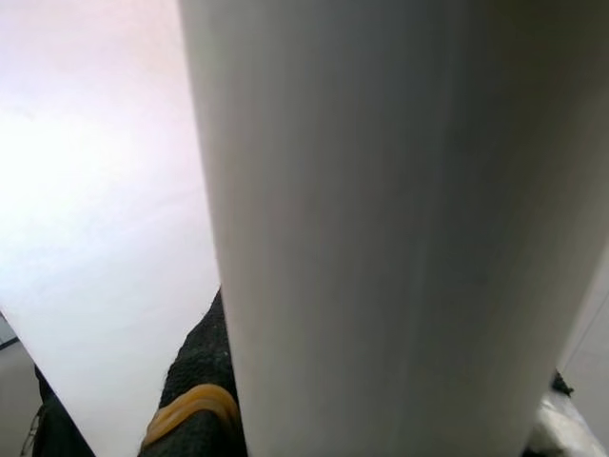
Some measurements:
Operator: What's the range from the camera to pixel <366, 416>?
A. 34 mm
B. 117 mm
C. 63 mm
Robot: C
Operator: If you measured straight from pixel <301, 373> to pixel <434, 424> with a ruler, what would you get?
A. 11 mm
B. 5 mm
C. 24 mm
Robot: C
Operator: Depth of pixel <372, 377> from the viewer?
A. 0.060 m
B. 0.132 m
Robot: A
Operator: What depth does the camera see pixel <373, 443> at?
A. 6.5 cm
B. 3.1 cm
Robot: A
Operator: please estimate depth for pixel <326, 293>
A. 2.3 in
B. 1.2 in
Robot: A
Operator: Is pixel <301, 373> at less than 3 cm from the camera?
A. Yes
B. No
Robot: B
